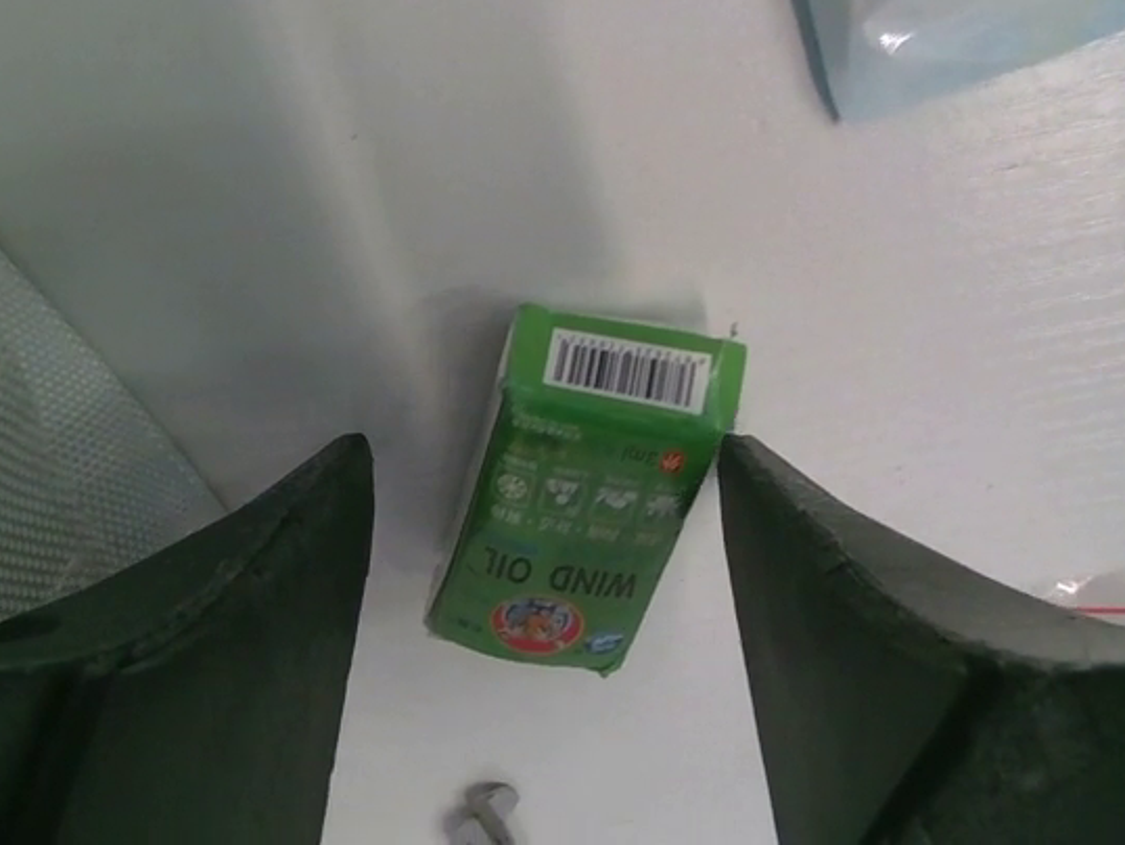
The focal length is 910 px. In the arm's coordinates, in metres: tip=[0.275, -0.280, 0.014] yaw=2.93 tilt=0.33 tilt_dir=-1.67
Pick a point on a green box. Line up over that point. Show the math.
Green box: pixel (613, 390)
Where the gripper would land: (544, 455)
Error right in the picture: about 0.010 m
Error up in the picture: about 0.023 m
Picture right, in the arm's axes = (cos(yaw), sin(yaw)) = (cos(2.93), sin(2.93)) = (-0.978, 0.210)
Picture up, in the arm's axes = (-sin(yaw), cos(yaw)) = (-0.210, -0.978)
Move = error right * picture right + error up * picture up = 0.010 * (-0.978, 0.210) + 0.023 * (-0.210, -0.978) = (-0.015, -0.020) m
Goal = tip + move = (0.275, -0.280) + (-0.015, -0.020) = (0.260, -0.300) m
Length of the move = sqrt((-0.015)^2 + (-0.020)^2) = 0.025 m
Lined up before moving (within 0.02 m)? 0.025 >= 0.02, so no
